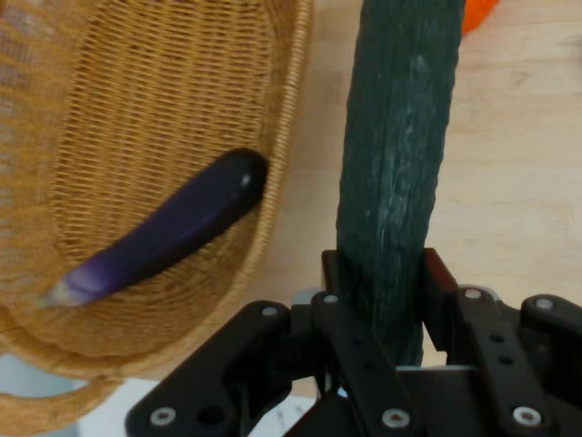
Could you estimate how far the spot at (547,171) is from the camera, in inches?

14.3 in

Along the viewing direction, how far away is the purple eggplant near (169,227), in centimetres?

38.4 cm

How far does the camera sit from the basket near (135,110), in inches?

17.4 in

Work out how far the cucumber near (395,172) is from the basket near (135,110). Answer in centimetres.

31.9 cm

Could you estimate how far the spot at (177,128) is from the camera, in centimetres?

43.2 cm

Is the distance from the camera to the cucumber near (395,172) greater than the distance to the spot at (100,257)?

no

